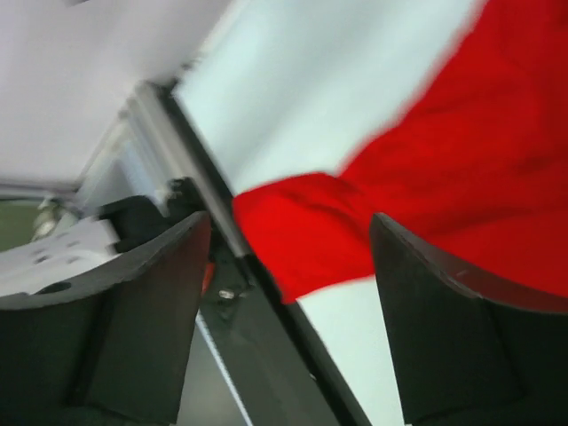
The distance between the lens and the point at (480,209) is 13.1 inches.
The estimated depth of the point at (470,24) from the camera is 14.3 inches.
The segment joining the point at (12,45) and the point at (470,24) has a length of 22.0 inches.
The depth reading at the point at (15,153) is 22.3 inches.
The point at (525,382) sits 2.3 inches from the camera.
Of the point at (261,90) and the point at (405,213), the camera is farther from the point at (261,90).
